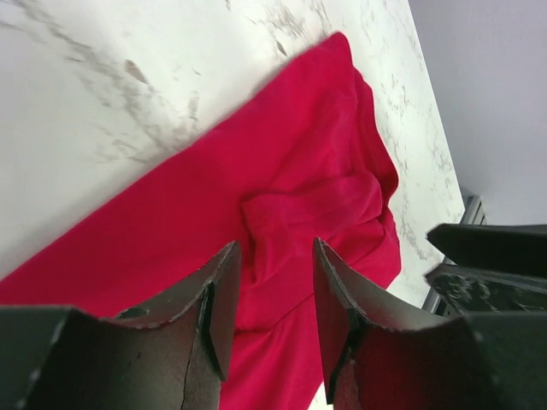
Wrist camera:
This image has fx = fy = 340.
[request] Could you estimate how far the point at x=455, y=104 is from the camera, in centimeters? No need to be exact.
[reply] 54 centimeters, roughly.
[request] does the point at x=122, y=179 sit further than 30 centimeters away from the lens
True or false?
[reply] false
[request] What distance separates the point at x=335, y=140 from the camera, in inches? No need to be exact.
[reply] About 11 inches from the camera.
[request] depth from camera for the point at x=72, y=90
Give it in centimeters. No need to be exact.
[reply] The depth is 17 centimeters.
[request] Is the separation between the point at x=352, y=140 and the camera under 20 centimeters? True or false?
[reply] false
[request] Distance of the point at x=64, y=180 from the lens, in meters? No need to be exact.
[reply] Maybe 0.16 meters.
